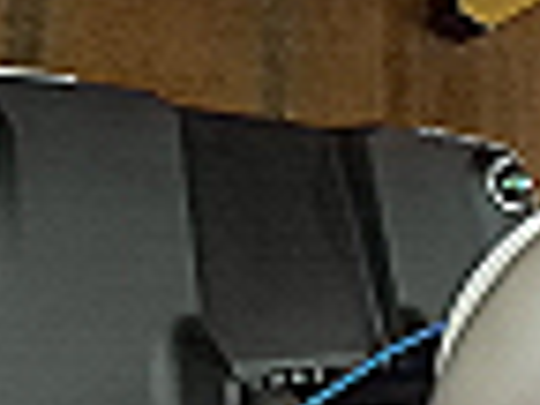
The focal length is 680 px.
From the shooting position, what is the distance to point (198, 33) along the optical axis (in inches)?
36.06

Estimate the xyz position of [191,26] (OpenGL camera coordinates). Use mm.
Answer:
(-100, 227, -914)

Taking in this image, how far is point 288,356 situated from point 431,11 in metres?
0.801

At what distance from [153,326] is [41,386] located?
0.264ft

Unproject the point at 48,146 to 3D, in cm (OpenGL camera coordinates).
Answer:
(-15.1, 3.8, -48.6)

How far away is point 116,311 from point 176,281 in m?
0.047

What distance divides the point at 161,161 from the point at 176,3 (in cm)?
46.0

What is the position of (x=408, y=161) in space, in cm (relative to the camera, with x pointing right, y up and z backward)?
(13.8, 4.0, -67.3)

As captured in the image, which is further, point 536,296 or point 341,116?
point 341,116

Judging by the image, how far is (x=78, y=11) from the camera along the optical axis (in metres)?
0.841

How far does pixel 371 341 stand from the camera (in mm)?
601

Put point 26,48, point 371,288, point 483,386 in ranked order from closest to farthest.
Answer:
point 483,386 → point 371,288 → point 26,48

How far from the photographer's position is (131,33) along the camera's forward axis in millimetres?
868

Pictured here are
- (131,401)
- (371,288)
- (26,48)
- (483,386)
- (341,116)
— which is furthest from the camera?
(341,116)

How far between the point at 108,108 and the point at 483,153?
1.335 ft

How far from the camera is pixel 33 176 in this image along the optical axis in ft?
1.564

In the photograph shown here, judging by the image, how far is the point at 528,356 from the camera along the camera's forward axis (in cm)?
10.4

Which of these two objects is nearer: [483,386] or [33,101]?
[483,386]

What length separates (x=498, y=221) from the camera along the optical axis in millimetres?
712

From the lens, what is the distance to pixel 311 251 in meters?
0.588

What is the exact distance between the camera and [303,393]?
1.622ft

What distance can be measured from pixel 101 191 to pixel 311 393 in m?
0.209

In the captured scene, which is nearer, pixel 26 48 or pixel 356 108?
pixel 26 48
